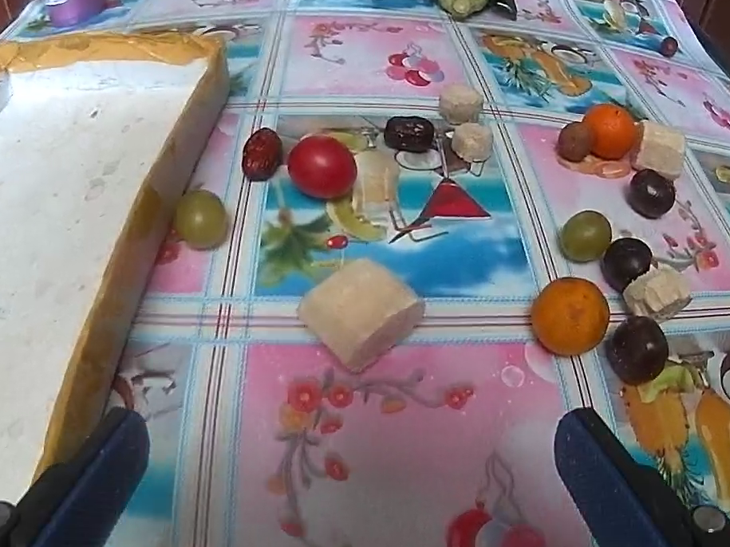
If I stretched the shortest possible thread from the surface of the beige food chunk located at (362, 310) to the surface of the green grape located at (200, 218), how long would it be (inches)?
Around 2.4 inches
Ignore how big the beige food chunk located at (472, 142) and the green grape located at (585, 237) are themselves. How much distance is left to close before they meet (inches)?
Around 2.5 inches
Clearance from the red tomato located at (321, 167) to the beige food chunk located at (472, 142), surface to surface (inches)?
Around 2.4 inches
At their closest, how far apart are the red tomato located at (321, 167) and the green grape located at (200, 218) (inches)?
Around 1.4 inches
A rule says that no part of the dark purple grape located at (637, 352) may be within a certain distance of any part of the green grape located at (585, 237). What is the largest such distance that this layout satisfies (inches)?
Around 1.6 inches
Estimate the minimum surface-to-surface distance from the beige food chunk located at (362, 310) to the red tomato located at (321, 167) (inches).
Around 2.4 inches
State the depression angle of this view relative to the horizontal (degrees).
Around 53 degrees
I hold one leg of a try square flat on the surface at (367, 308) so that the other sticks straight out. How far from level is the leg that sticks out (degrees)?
Around 78 degrees
